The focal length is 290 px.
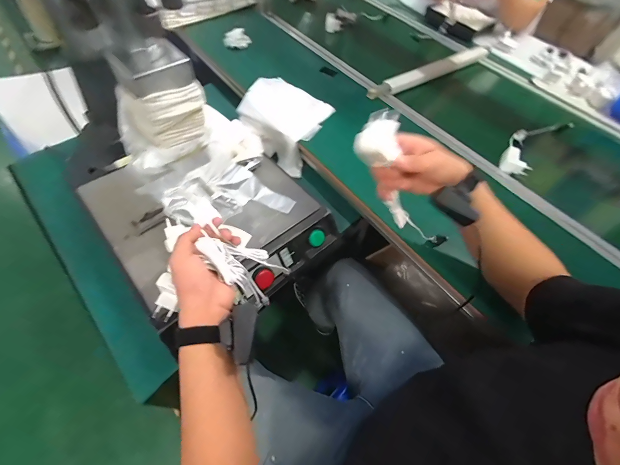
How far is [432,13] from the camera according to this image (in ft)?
3.567

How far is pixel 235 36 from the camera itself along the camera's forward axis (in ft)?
3.064

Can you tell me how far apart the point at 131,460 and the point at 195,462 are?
82.1 centimetres

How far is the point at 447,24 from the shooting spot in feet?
3.406

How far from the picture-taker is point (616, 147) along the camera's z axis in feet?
2.681

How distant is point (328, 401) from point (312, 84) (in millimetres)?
847

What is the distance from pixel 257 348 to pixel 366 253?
1.677 ft

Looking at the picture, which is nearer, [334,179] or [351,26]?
[334,179]

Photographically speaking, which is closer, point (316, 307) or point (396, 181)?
point (396, 181)

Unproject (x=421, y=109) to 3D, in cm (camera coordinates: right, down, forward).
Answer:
(34.8, -38.5, 91.2)

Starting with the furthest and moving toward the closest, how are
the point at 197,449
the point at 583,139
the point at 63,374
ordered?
the point at 63,374 > the point at 583,139 > the point at 197,449

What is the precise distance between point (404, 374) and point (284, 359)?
0.575 meters

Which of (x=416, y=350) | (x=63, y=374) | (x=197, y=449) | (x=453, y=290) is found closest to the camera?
(x=197, y=449)

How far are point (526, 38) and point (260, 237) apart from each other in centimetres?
119.2

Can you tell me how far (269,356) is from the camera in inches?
40.95

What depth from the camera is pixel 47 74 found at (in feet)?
2.278

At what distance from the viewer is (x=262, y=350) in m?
1.038

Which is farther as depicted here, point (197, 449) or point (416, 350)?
point (416, 350)

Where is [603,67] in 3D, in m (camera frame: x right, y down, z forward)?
(0.957, -0.539, 0.955)

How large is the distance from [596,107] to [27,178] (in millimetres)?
1520

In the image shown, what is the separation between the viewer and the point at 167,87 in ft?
1.281

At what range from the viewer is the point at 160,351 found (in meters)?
0.514

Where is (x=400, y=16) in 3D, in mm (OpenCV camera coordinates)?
(350, -833, 1131)
